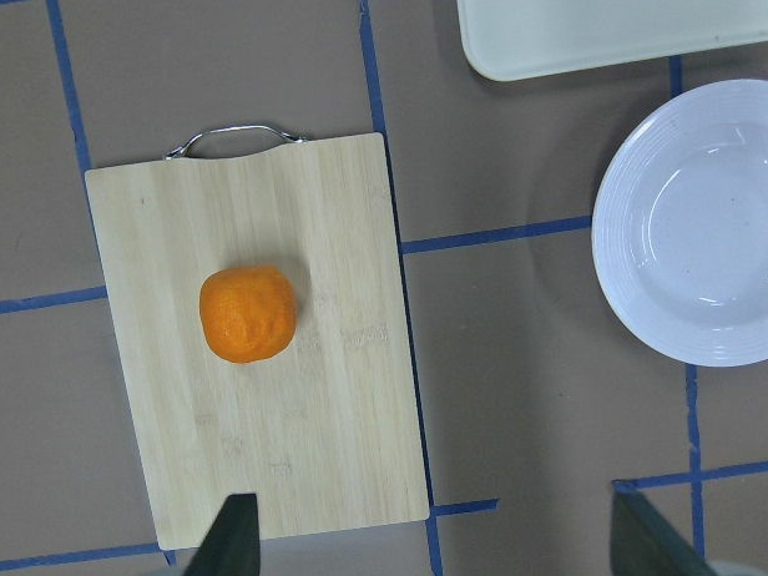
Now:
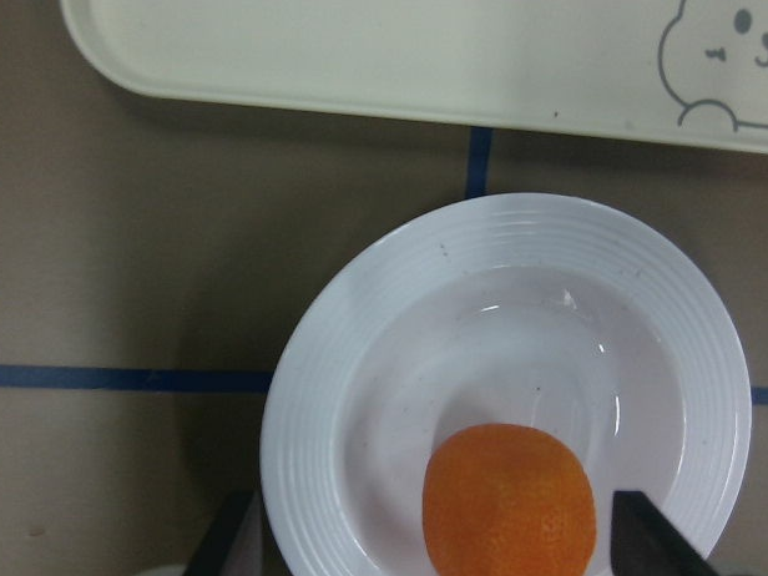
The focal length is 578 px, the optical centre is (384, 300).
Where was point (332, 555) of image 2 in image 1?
[635, 302]
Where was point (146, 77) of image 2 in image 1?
[498, 71]
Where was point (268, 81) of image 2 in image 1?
[556, 58]
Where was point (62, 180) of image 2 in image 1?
[460, 134]
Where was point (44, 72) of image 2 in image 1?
[445, 81]
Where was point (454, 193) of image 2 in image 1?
[664, 96]
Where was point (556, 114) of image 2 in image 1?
[717, 37]
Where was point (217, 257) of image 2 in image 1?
[541, 158]
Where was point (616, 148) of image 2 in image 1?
[756, 48]
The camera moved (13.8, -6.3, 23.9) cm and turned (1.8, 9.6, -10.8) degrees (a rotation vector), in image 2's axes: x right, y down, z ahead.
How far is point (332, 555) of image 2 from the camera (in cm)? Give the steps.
In image 1: (635, 302)
Lens distortion: small
Without the rotation = (635, 302) rotated by (-1.8, -9.6, 10.8) degrees = (521, 355)
Disparity in y = 355 - 555 = -200 px
Pixels from centre = 355 - 300 = 55 px
Depth = (focal length × move down - pixels from centre × move ahead) / disparity = (578 × (-6.3) - 55 × 23.9) / (-200) = (-3641.4 - 1314.5) / (-200) = -4955.9 / (-200) = 24.8 cm
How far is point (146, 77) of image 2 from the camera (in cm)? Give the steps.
In image 1: (498, 71)
Lens distortion: small
Without the rotation = (498, 71) rotated by (-1.8, -9.6, 10.8) degrees = (437, 112)
Disparity in x = 437 - 146 = 291 px
Pixels from centre = 437 - 384 = 53 px
Depth = (focal length × move right - pixels from centre × move ahead) / disparity = (578 × 13.8 - 53 × 23.9) / 291 = (7976.4 - 1266.7) / 291 = 6709.7 / 291 = 23.1 cm
